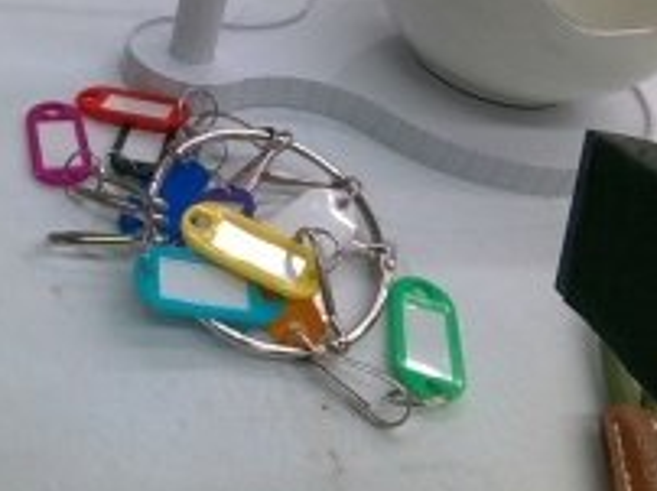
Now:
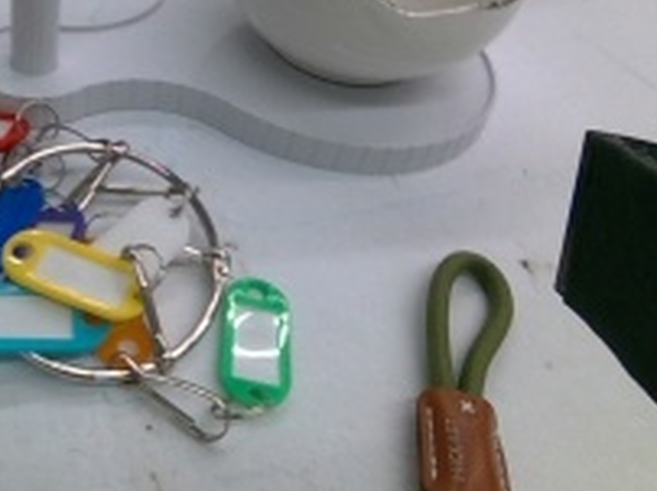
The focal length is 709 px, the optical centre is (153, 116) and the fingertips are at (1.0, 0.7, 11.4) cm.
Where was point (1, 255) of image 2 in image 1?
[180, 222]
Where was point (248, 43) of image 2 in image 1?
[398, 55]
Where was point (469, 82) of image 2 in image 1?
[625, 116]
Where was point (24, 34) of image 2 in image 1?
[189, 23]
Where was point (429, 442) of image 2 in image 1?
[619, 457]
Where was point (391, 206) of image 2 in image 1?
[551, 226]
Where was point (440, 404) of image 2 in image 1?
[628, 421]
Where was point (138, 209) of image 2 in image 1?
[303, 198]
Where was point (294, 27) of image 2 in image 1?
[453, 40]
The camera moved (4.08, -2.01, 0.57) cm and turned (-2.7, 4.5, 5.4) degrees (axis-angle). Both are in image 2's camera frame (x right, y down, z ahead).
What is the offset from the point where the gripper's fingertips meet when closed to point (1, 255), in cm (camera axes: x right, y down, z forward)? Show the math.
In image 1: (180, 222)
Lens distortion: small
Without the rotation = (180, 222) rotated by (2.7, -4.5, -5.4) degrees = (133, 188)
Parallax in x = 133 − 1 = 132 px
Pixels from centre = 133 − 153 = -20 px
Depth = (focal length × move right − pixels from centre × move ahead) / parallax = (709 × 4.08 − (-20) × 0.57) / 132 = (2892.72 − (-11.4)) / 132 = 2904.12 / 132 = 22.0 cm
Right of the camera = (x − centre x) × depth / focal length = (1 − 153) × 22.0 / 709 = -4.7 cm
Down from the camera = (y − centre y) × depth / focal length = (255 − 116) × 22.0 / 709 = 4.3 cm
Offset = (right, down, depth) − fingertips = (-4.7, 4.3, 22.0) − (1.0, 0.7, 11.4) = (-5.7, 3.6, 10.6) cm
Between the fingers? no
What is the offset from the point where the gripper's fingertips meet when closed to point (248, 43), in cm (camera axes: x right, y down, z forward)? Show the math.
In image 1: (398, 55)
Lens distortion: small
Without the rotation = (398, 55) rotated by (2.7, -4.5, -5.4) degrees = (330, 3)
Parallax in x = 330 − 248 = 82 px
Pixels from centre = 330 − 153 = 177 px
Depth = (focal length × move right − pixels from centre × move ahead) / parallax = (709 × 4.08 − 177 × 0.57) / 82 = (2892.72 − 100.89) / 82 = 2791.83 / 82 = 34.0 cm
Right of the camera = (x − centre x) × depth / focal length = (248 − 153) × 34.0 / 709 = 4.6 cm
Down from the camera = (y − centre y) × depth / focal length = (43 − 116) × 34.0 / 709 = -3.5 cm
Offset = (right, down, depth) − fingertips = (4.6, -3.5, 34.0) − (1.0, 0.7, 11.4) = (3.6, -4.2, 22.6) cm
Between the fingers? no
